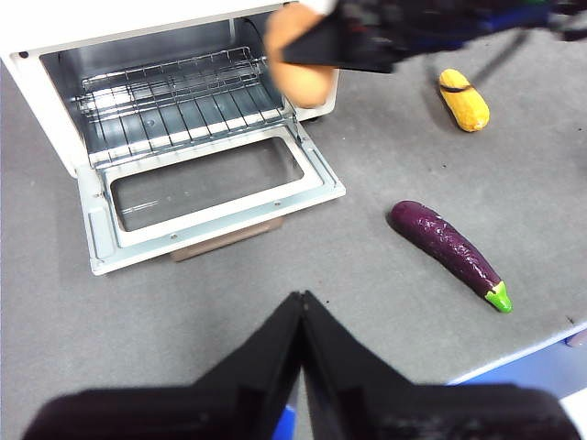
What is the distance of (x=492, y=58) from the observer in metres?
0.75

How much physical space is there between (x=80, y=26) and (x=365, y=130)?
0.39m

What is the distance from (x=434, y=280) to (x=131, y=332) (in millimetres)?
339

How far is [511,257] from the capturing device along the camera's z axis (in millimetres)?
506

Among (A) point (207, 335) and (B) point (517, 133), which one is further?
(B) point (517, 133)

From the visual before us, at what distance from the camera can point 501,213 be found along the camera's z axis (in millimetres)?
544

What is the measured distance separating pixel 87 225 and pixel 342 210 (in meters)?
0.30

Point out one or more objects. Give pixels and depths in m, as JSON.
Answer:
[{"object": "oven door", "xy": [211, 187], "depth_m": 0.555}, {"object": "table", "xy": [367, 302], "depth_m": 0.465}]

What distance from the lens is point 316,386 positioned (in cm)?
9.4

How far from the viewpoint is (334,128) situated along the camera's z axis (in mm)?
631

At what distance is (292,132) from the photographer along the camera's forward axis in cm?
56.6

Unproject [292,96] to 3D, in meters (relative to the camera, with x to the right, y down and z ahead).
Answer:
(-0.007, -0.110, 0.371)

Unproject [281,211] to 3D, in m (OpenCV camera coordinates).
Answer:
(-0.022, -0.011, 0.478)

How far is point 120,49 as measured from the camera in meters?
0.59

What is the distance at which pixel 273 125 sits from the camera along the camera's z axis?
569mm

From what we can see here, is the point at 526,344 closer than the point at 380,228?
Yes

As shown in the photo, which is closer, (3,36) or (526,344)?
(3,36)

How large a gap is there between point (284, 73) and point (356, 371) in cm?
31.6
